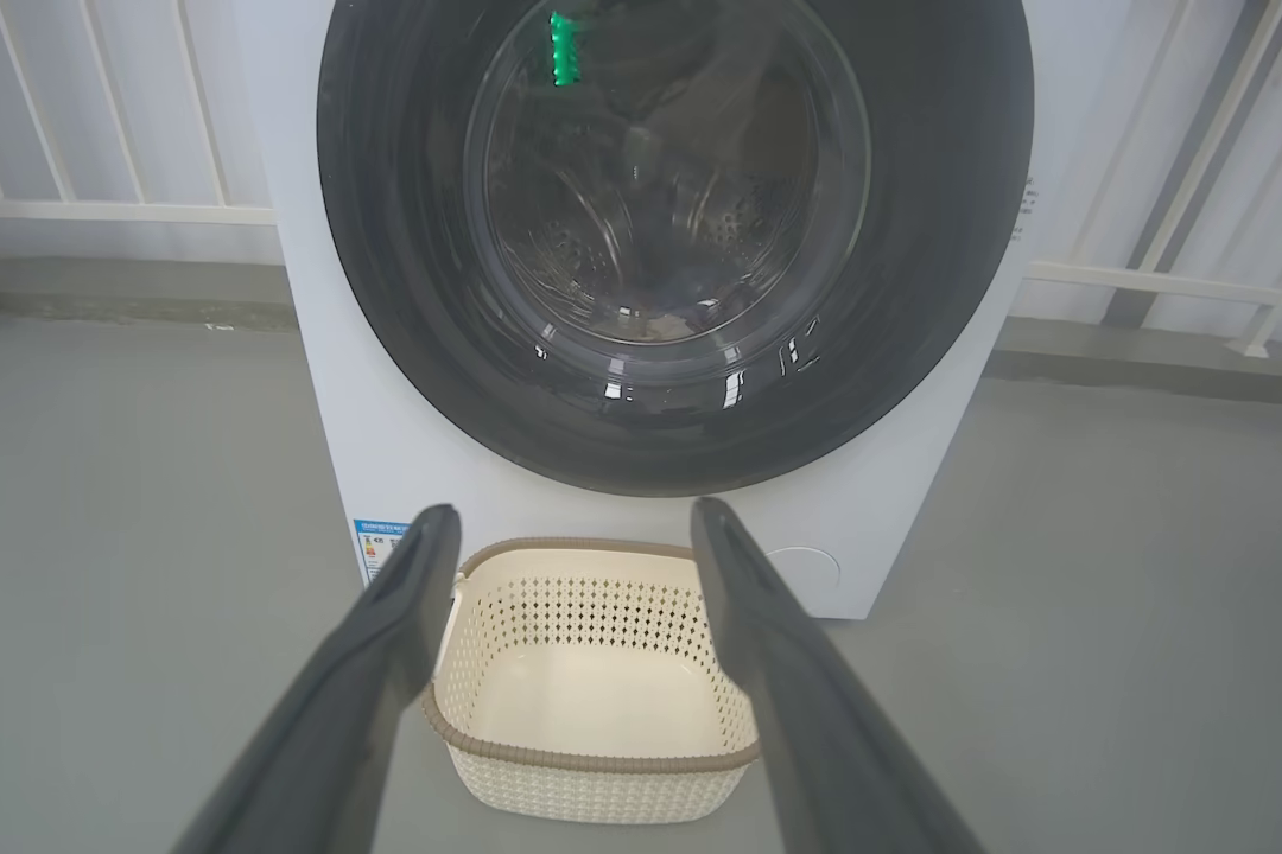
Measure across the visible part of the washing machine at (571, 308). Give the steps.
Real size ≈ 56.6 cm
Edge pixels: (297, 308), (1007, 308)
Apparent size = 1007 − 297 = 710 px
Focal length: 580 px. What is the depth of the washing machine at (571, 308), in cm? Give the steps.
Depth = focal length × real size / apparent size = 580 × 56.6 / 710 = 46.2 cm
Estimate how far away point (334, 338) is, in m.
0.48
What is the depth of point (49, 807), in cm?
44.9
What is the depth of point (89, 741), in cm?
49.5
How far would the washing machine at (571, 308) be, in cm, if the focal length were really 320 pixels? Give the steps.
Depth = focal length × real size / apparent size = 320 × 56.6 / 710 = 25.5 cm
